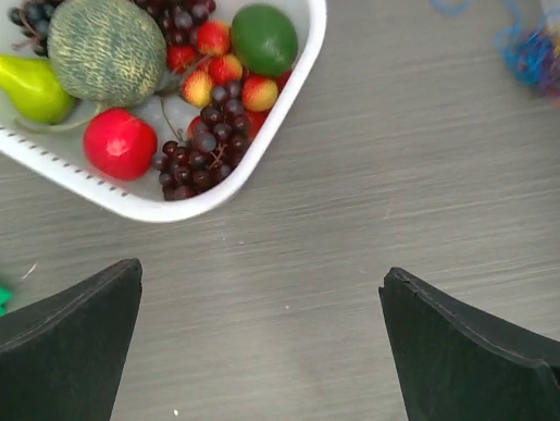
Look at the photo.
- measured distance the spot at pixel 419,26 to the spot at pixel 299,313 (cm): 38
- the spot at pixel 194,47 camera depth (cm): 48
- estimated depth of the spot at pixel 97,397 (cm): 11
